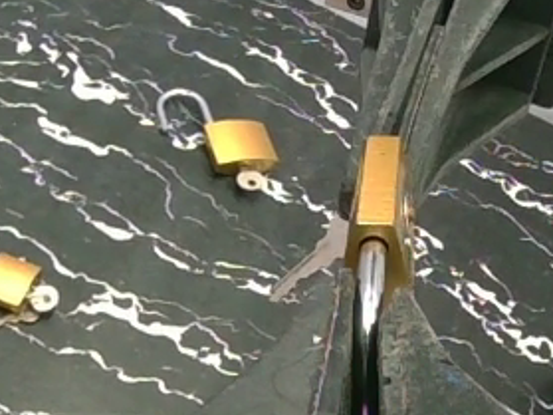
Prompt: Distance of point (365, 151) from the lens? Measure in millimeters.
Response: 169 mm

Prompt: which one is more distant point (155, 161) or point (328, 368)
Response: Point (155, 161)

Prompt: Could you estimate how far point (411, 330) is from the camera? Measure in millimeters.
Response: 115 mm

Prompt: Need to know the nearer one: point (133, 80) or point (62, 199).
Response: Point (62, 199)

Prompt: how far point (62, 199) from point (133, 80)
Measure in millimeters.
Response: 132 mm

Prompt: Compute the depth of point (50, 14) in camera coordinates. Measure in millimeters.
Response: 686 mm

Prompt: What is the direct line distance between point (328, 368) and point (365, 151)? Measure in millimeters.
Response: 75 mm

